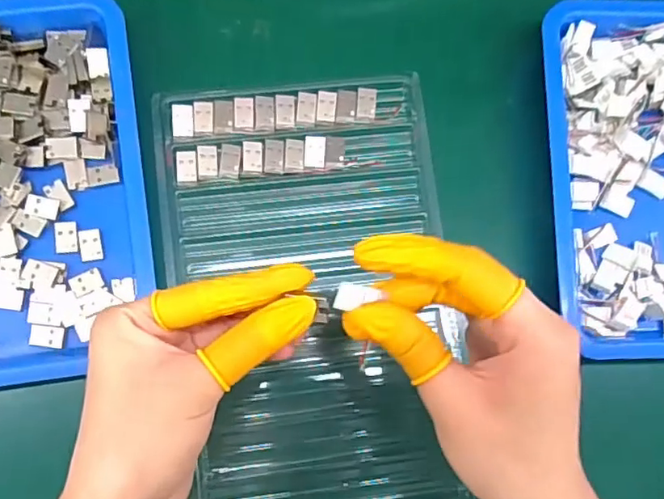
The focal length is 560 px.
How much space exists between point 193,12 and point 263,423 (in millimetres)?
256

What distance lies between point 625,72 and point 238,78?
0.784 ft

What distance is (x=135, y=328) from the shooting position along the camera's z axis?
0.721ft

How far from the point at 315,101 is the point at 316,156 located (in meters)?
0.03

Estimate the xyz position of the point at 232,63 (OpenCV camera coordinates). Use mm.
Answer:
(-63, -114, 359)

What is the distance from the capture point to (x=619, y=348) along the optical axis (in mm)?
326

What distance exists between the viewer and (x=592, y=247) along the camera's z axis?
34.8 cm

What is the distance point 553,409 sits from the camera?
8.06 inches

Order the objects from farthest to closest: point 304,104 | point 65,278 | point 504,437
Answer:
point 304,104, point 65,278, point 504,437

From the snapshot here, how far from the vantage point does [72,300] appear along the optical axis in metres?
0.31

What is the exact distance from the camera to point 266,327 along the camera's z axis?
0.22 m

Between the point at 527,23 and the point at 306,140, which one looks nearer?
the point at 306,140

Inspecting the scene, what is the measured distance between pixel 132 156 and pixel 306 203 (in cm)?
10.3

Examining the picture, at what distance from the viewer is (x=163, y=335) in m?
0.23

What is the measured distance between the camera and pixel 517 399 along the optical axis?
0.673ft

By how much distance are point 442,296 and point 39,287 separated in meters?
0.23

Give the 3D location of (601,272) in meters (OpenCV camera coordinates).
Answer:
(0.163, 0.016, 0.345)

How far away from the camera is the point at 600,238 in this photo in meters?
0.35

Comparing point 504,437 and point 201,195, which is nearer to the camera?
point 504,437

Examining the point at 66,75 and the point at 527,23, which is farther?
the point at 527,23

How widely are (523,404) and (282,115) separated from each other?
22.2cm

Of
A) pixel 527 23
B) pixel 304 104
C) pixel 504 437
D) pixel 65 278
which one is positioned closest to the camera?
pixel 504 437

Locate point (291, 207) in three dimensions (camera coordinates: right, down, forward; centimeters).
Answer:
(-2.5, -2.4, 34.2)
